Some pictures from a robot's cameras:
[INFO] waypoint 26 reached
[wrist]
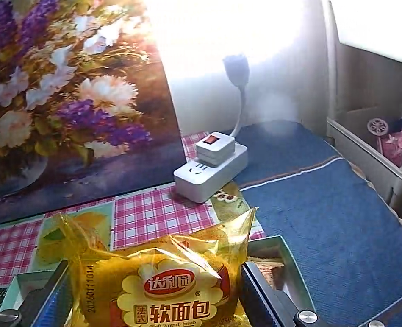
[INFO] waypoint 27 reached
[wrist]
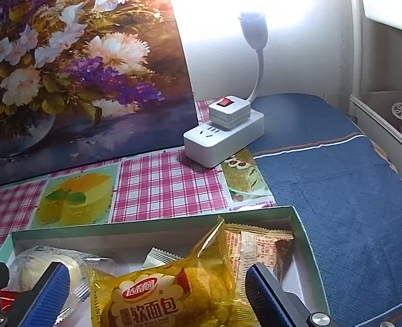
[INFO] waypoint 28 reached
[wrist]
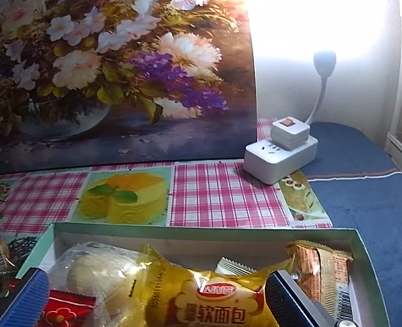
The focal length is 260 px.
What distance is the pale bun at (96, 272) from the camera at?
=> ~161 millimetres
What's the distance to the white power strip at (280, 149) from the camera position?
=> ~323 millimetres
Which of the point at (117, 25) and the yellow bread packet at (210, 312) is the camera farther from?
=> the point at (117, 25)
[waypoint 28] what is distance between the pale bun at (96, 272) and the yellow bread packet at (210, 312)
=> ~91 millimetres
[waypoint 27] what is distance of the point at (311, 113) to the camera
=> ~404 millimetres
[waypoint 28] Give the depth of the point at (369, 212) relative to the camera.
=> ~264 millimetres
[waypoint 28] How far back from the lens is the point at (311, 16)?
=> ~381 millimetres
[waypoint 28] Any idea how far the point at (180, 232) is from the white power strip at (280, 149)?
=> ~177 millimetres
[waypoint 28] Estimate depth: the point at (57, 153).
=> ~360 millimetres
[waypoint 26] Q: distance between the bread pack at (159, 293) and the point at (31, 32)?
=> ~388 millimetres
